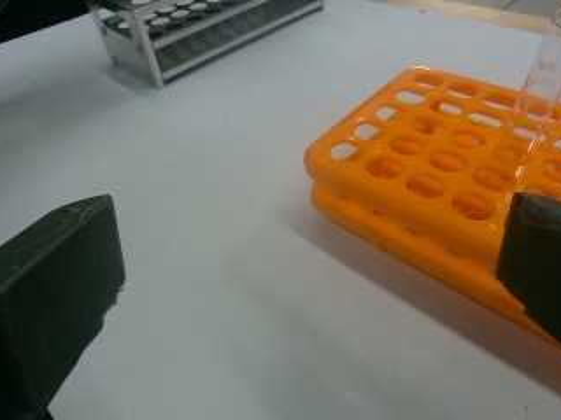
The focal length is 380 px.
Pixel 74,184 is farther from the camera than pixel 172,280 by 2.6 inches.
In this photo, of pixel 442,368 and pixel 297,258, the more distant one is pixel 297,258.
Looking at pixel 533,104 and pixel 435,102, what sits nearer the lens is pixel 533,104.
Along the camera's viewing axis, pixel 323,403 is 6.4 inches out.
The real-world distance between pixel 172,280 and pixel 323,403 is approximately 4.0 inches.
